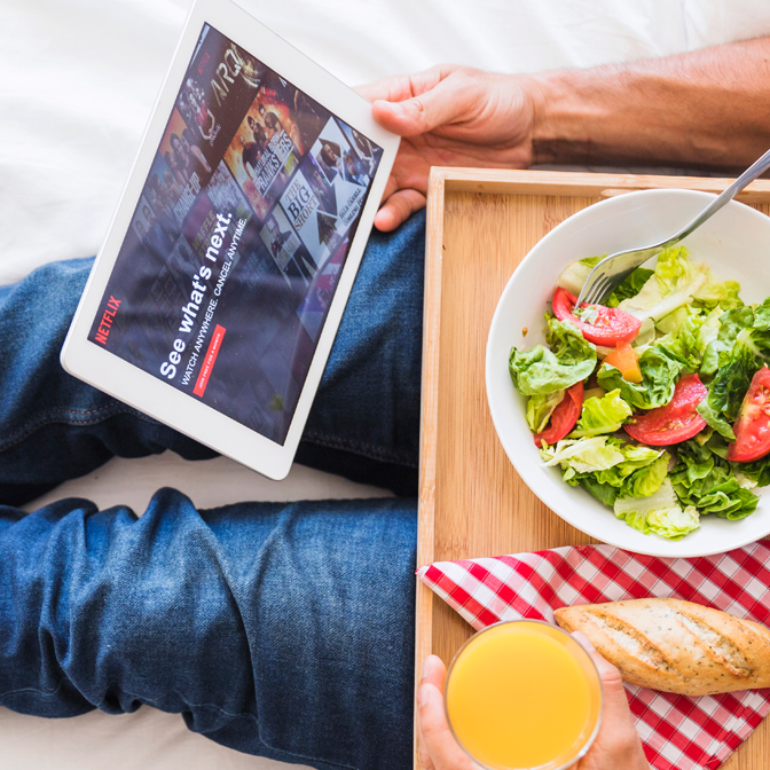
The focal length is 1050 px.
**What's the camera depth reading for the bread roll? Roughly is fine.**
The camera is 612 mm from the bread roll.

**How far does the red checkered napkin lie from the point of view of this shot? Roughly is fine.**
I'd estimate 649 mm.

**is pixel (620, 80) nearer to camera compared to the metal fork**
No

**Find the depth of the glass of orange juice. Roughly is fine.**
About 604 mm from the camera.

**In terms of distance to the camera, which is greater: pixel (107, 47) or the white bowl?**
That's pixel (107, 47).

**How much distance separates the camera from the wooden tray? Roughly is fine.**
Depth: 656 mm.

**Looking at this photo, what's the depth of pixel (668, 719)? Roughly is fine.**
The camera is 640 mm from pixel (668, 719).

